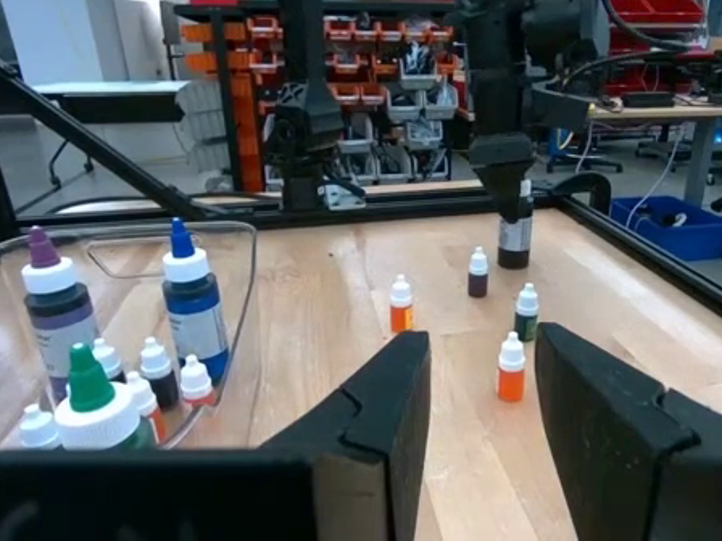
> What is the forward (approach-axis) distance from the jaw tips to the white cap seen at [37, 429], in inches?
Approximately 4.5 inches.
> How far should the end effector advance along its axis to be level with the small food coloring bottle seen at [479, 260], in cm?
Close to 37.6 centimetres.
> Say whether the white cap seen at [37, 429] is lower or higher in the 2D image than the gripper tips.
In the 2D image, the white cap seen at [37, 429] appears lower than the gripper tips.
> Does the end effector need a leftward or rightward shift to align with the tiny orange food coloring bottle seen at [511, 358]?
Confirmed: right.
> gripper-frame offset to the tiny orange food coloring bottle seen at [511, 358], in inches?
You'd move 1.7 inches right, 5.3 inches down and 8.2 inches forward.
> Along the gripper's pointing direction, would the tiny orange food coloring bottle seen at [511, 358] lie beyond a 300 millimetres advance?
No.
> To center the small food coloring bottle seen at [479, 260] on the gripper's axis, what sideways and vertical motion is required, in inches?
To center the small food coloring bottle seen at [479, 260] on the tool axis, the gripper moves 1.3 inches right and 5.0 inches down.
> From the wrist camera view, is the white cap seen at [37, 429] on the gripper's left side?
Yes.
